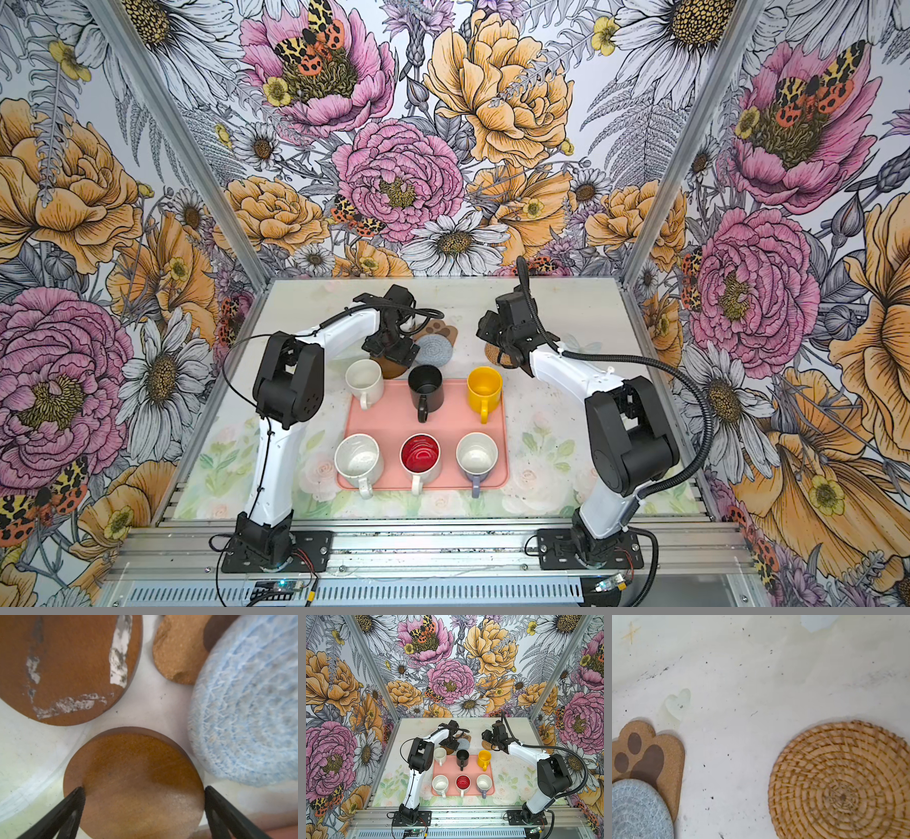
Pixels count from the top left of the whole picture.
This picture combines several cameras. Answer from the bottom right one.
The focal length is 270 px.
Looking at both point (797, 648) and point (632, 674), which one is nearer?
point (797, 648)

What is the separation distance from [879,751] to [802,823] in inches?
2.84

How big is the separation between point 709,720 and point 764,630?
0.098m

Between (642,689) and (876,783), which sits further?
(642,689)

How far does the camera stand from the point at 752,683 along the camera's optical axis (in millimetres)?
257

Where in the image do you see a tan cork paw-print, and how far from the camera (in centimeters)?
[641, 752], 27.2 centimeters

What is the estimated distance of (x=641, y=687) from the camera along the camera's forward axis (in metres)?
0.301

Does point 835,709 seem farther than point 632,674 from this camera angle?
No

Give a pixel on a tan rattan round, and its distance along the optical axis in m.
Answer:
[855,810], 0.209 m

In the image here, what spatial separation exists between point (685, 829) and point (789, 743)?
0.394 ft

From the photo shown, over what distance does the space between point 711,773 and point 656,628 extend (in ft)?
0.629

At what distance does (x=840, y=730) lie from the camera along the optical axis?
0.727 ft

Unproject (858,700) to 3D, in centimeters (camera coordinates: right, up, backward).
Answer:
(7.0, 1.9, -22.8)

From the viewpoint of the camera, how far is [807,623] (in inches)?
10.06

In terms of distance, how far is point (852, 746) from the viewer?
0.711 ft

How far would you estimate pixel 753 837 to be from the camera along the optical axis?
0.740ft

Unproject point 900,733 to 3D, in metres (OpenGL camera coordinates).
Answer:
(0.092, -0.004, -0.216)

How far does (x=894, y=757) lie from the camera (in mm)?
208

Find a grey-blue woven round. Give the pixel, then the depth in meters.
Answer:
[631, 836], 0.244 meters

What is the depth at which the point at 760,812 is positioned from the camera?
0.750 ft
